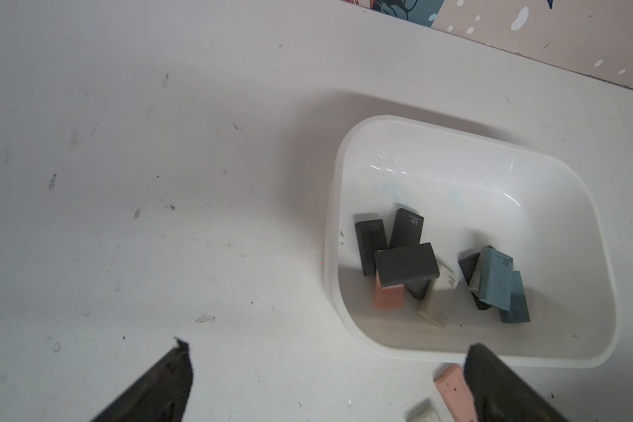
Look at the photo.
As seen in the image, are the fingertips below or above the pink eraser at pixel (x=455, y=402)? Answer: In the image, the fingertips are above the pink eraser at pixel (x=455, y=402).
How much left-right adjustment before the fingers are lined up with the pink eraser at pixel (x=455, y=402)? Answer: Should be 10.7 centimetres to the right.
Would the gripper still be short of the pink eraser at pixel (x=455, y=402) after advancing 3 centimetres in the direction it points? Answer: Yes
